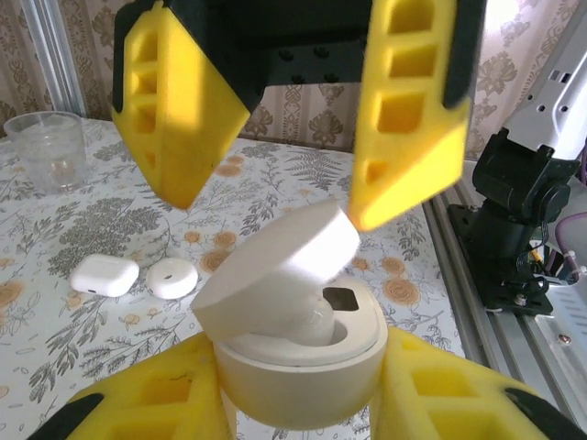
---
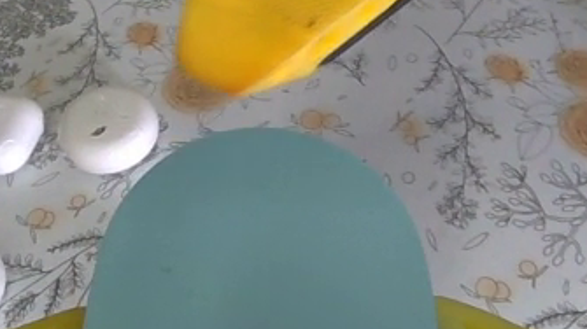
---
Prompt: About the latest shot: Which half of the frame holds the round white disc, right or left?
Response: left

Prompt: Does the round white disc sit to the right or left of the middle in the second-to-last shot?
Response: left

